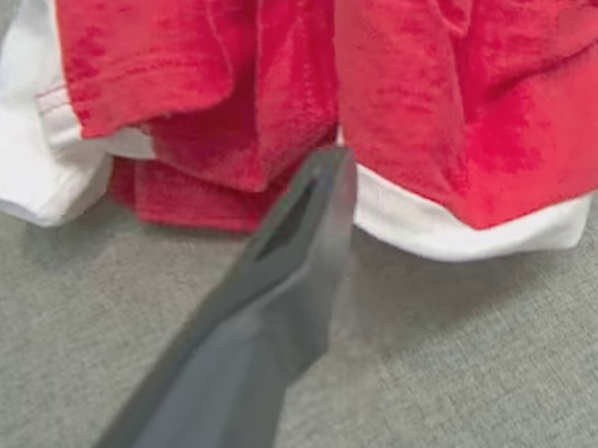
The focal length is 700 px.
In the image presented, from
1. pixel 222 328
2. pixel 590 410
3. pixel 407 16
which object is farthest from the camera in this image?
pixel 590 410

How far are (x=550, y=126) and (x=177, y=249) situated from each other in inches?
4.73

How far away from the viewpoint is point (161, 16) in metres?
0.192

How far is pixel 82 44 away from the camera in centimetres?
19.8

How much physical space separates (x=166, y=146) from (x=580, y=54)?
0.119 m

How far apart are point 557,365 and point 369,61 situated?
4.03 inches

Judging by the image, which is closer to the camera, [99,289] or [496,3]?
[496,3]

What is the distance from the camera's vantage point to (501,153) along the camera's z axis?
0.171 meters

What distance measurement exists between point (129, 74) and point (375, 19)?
0.073m

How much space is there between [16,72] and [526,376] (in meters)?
0.172

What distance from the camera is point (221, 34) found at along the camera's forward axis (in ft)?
0.594

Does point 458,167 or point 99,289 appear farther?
point 99,289

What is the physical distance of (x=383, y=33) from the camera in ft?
0.503

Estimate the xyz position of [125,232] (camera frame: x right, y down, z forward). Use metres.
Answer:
(-0.052, 0.002, 0.237)

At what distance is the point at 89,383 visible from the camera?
212mm

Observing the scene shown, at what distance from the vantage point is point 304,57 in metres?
0.178

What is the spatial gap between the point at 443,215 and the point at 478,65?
4.1 cm

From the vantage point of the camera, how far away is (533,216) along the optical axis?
16.6 centimetres

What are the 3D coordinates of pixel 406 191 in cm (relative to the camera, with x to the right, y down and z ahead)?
(2.5, -0.7, 16.0)

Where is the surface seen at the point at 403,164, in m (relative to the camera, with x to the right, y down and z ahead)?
(0.024, -0.013, 0.158)

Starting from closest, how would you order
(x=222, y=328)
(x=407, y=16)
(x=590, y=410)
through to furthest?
1. (x=222, y=328)
2. (x=407, y=16)
3. (x=590, y=410)

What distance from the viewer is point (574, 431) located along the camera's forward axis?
0.596 ft

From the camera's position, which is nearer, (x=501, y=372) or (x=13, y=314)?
(x=501, y=372)
